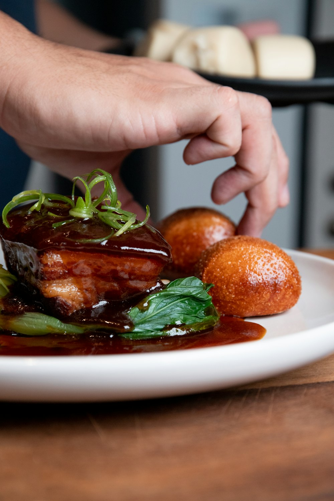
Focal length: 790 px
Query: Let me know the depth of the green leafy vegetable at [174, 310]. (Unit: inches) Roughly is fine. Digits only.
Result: 17
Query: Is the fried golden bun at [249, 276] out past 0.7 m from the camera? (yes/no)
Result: no
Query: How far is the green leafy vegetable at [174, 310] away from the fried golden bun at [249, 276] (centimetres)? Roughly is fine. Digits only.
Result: 6
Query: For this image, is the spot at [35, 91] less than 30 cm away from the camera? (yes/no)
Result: no
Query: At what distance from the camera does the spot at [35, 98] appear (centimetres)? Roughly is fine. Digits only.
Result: 51
